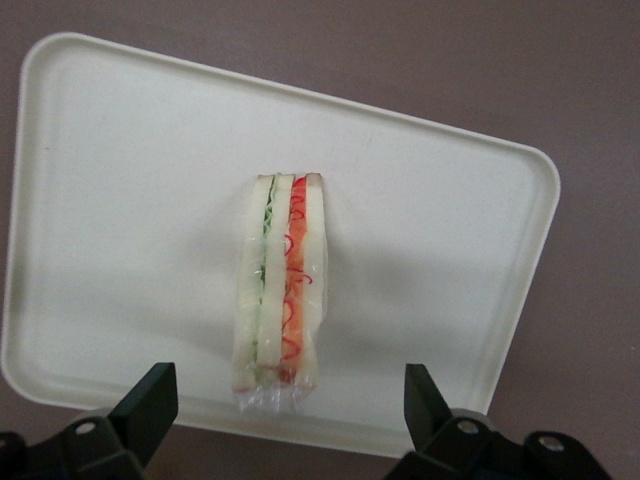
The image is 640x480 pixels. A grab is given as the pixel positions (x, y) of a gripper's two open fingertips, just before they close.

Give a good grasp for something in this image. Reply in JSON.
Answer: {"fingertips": [[208, 319], [352, 317]]}

